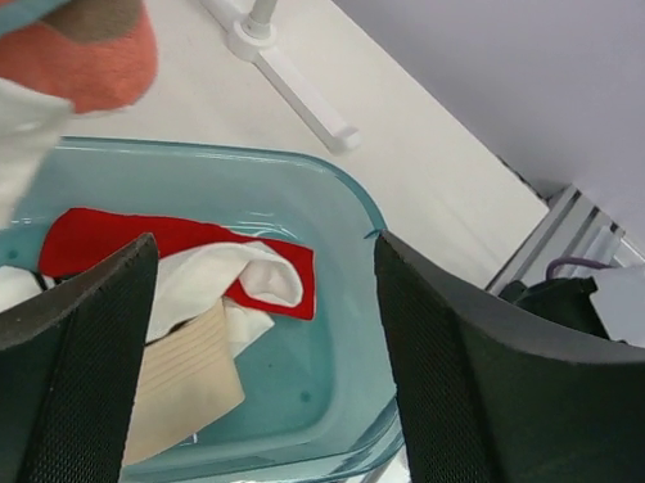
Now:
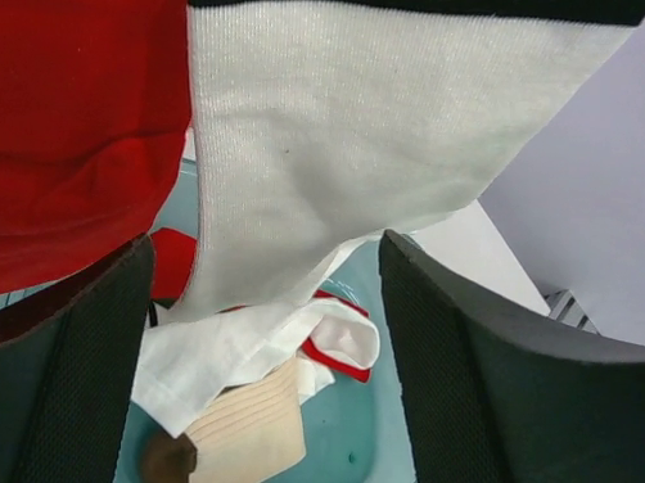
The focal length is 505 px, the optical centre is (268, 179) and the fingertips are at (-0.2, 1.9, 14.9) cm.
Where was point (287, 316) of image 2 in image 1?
[182, 267]
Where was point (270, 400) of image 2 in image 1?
[188, 352]
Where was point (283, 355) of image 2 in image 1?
[199, 306]
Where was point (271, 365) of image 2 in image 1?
[179, 318]
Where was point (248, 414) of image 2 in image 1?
[164, 370]
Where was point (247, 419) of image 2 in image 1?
[163, 375]
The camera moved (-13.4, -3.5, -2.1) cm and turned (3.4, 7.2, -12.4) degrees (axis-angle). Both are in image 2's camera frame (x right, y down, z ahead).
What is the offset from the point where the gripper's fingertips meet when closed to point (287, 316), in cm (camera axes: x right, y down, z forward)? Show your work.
In image 1: (182, 267)
Lens distortion: small
Corrected for the turn = (182, 267) rotated by (-3.4, -7.2, 12.4) degrees = (93, 273)
Shift in x = 93 - 287 = -194 px
Pixels from centre = 93 - 268 = -175 px
Depth = (focal length * move right - pixels from centre * move ahead) / shift = (505 * (-13.4) - (-175) * (-2.1)) / (-194) = (-6767 - 367.5) / (-194) = -7134.5 / (-194) = 36.8 cm
Right of the camera = (x - centre x) * depth / focal length = (287 - 268) * 36.8 / 505 = 1.4 cm
Down from the camera = (y - centre y) * depth / focal length = (316 - 179) * 36.8 / 505 = 10.0 cm
Offset = (right, down, depth) - fingertips = (1.4, 10.0, 36.8) - (-0.2, 1.9, 14.9) = (1.6, 8.1, 21.9) cm
Is that point where the fingertips would close? no
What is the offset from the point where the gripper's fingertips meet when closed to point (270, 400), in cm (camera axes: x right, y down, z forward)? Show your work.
In image 1: (188, 352)
Lens distortion: small
Corrected for the turn = (188, 352) rotated by (-3.4, -7.2, 12.4) degrees = (78, 363)
Shift in x = 78 - 270 = -192 px
Pixels from centre = 78 - 268 = -190 px
Depth = (focal length * move right - pixels from centre * move ahead) / shift = (505 * (-13.4) - (-190) * (-2.1)) / (-192) = (-6767 - 399) / (-192) = -7166 / (-192) = 37.3 cm
Right of the camera ~ 0.1 cm
Down from the camera ~ 16.5 cm
Offset = (right, down, depth) - fingertips = (0.1, 16.5, 37.3) - (-0.2, 1.9, 14.9) = (0.3, 14.6, 22.4) cm
Is that point where the fingertips would close? no
